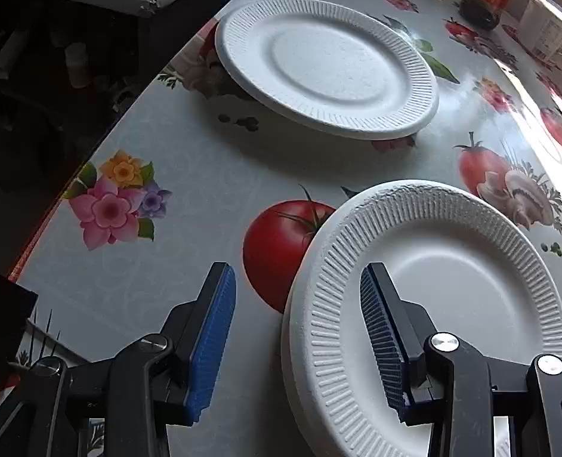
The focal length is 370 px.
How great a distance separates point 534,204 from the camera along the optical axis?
0.24 m

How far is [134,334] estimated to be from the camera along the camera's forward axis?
0.485 ft

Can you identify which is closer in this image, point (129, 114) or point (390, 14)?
point (129, 114)

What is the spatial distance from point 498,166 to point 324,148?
0.494 ft

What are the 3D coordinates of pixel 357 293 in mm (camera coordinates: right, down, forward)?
(35, 30, 166)

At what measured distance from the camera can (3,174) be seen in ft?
2.44

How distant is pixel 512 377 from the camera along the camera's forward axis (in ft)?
0.21

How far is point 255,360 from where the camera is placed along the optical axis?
0.15 m

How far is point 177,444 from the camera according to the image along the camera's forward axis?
0.13 meters

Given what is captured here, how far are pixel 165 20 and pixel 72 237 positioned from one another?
29.2cm

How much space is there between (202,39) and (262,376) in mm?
219

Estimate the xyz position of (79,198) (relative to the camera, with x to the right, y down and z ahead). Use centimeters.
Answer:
(-10.4, -1.2, 16.8)

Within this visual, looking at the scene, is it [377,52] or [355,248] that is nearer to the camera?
[355,248]

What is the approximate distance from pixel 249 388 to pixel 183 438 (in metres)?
0.04

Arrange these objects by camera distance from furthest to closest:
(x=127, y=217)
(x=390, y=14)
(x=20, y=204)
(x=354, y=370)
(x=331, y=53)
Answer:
(x=20, y=204) > (x=390, y=14) > (x=331, y=53) > (x=127, y=217) > (x=354, y=370)

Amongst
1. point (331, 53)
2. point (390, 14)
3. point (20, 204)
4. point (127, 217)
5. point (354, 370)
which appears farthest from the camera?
point (20, 204)

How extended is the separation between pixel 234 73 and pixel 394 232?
0.14 metres

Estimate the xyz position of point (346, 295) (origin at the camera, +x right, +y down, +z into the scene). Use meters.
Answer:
(0.029, 0.030, 0.161)

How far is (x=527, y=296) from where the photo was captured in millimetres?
181

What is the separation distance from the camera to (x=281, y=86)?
0.23 m

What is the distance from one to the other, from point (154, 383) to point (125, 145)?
0.15m

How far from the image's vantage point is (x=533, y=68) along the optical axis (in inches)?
15.44

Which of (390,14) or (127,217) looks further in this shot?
(390,14)
